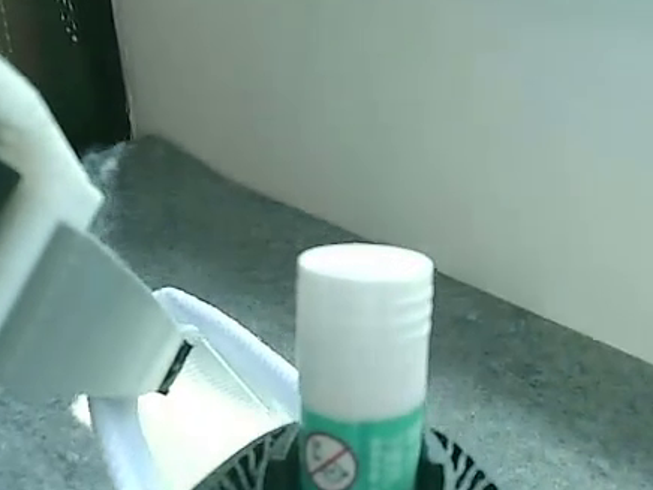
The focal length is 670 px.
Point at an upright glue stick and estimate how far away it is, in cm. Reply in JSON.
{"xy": [364, 345], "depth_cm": 10.5}
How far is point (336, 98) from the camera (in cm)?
52.0
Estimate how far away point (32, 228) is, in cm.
9.3
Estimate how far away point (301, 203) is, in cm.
59.3
